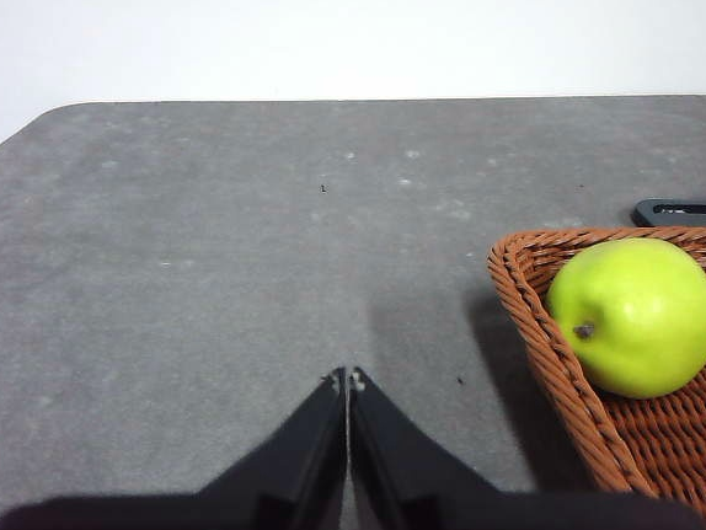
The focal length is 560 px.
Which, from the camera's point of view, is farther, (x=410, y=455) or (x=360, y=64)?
(x=360, y=64)

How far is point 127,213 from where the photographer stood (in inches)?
18.25

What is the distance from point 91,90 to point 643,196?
647mm

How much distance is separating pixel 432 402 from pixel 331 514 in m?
0.19

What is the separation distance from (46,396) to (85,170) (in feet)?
1.03

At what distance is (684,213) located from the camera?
0.46m

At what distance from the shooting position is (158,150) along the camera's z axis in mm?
583

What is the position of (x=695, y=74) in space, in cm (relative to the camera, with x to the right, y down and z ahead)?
(46.0, -25.6, 76.1)

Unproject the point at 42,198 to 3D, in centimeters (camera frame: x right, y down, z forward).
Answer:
(-27.0, -5.8, 48.6)

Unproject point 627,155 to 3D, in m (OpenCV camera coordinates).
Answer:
(0.282, -0.112, 0.581)

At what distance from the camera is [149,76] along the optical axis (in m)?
0.71

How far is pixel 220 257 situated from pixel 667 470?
0.979 feet

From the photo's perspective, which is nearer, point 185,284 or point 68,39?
point 185,284

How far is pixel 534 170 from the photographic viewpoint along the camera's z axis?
21.55 inches

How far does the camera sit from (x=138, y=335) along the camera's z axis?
32.9 cm

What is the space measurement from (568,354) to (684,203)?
323 mm

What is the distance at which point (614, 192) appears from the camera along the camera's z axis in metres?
0.50

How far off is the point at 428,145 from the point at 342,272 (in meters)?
0.27

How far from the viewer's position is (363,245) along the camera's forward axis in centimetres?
42.1

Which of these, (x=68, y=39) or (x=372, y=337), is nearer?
(x=372, y=337)

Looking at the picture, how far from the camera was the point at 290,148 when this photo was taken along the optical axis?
59.3 centimetres

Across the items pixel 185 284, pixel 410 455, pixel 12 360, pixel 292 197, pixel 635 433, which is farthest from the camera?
pixel 292 197

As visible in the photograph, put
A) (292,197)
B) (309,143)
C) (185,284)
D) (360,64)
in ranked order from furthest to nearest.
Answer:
1. (360,64)
2. (309,143)
3. (292,197)
4. (185,284)
